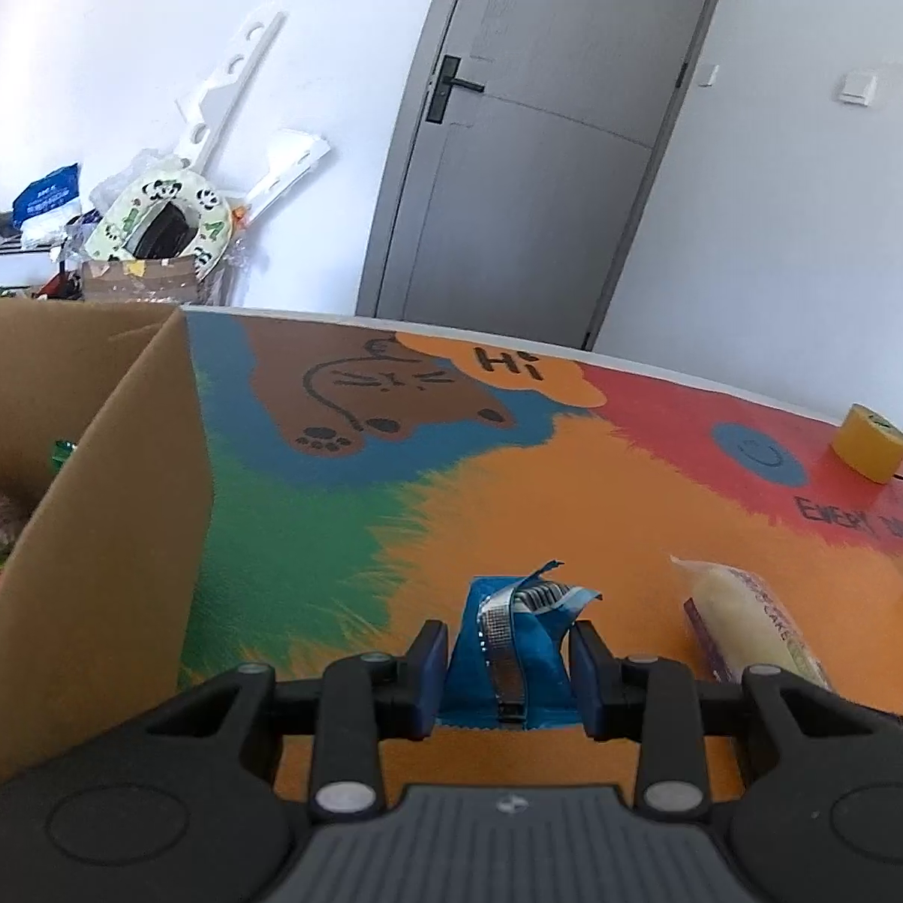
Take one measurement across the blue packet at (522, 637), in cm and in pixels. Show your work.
True size ≈ 4.3 cm
Edge pixels: (508, 729), (533, 573)
Size in the image = √((533 − 508)² + (729 − 573)²) = 158 px
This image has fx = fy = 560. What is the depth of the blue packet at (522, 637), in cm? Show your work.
Depth = focal length × true size / size in the image = 560 × 4.3 / 158 = 15.2 cm
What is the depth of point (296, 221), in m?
1.50
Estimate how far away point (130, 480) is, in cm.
10.7
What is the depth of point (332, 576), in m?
0.22
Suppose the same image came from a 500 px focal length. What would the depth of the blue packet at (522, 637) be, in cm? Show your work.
Depth = focal length × true size / size in the image = 500 × 4.3 / 158 = 13.6 cm
